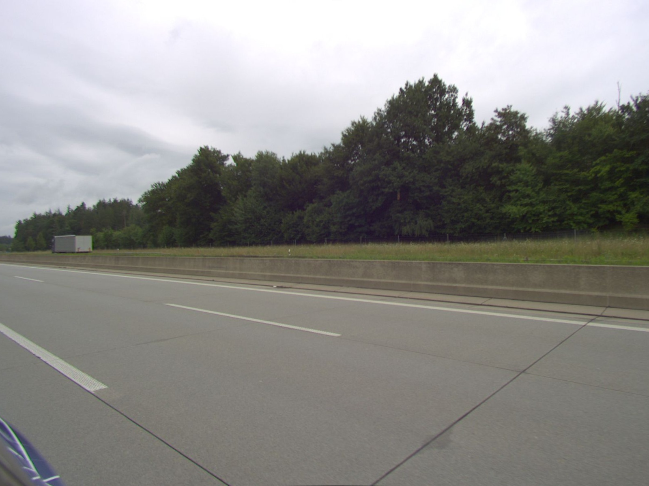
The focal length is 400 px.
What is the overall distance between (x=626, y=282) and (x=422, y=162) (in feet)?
148

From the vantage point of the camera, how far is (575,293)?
9.22 metres

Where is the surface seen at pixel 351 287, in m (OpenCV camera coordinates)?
(0.94, 1.48, 13.84)

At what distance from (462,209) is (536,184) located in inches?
323

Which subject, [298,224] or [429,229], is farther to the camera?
[298,224]

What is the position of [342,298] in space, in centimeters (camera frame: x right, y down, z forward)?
(50, 152, 1148)

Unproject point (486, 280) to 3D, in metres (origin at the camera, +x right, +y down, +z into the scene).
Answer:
(4.34, 0.98, 10.71)

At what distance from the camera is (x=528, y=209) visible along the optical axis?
1670 inches

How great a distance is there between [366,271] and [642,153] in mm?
44176

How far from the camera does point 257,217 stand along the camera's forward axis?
7327 centimetres

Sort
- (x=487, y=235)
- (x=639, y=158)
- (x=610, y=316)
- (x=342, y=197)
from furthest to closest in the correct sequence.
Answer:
(x=342, y=197) → (x=487, y=235) → (x=639, y=158) → (x=610, y=316)

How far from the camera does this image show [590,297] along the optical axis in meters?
9.02

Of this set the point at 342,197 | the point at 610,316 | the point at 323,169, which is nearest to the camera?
the point at 610,316

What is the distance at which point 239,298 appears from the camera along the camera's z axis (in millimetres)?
11891

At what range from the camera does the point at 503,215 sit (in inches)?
1773

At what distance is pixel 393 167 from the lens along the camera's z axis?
5127 cm

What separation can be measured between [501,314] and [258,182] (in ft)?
233

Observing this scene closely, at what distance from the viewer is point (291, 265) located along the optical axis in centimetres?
1616

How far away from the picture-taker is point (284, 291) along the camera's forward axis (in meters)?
13.7

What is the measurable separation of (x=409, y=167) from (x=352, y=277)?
41.0m

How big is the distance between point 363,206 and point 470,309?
4929 centimetres

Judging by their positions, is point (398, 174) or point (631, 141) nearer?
point (631, 141)

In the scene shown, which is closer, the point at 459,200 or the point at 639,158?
the point at 639,158
